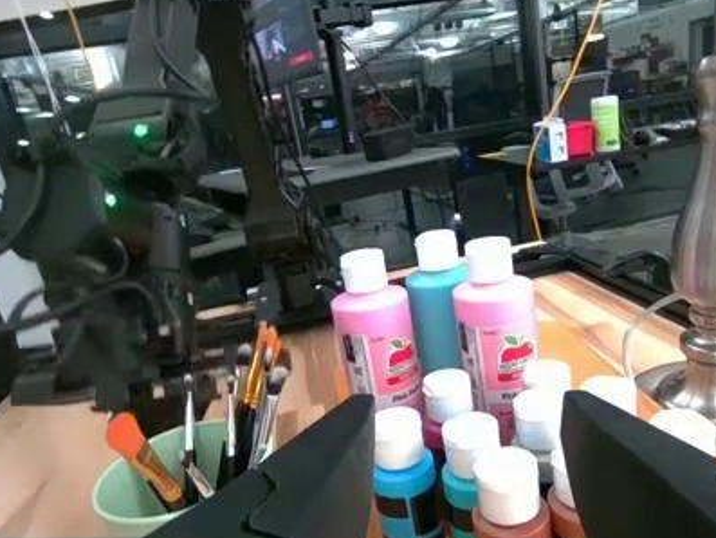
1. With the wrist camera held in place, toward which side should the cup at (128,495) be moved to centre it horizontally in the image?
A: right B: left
A
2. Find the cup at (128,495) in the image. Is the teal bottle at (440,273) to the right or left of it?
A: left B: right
B
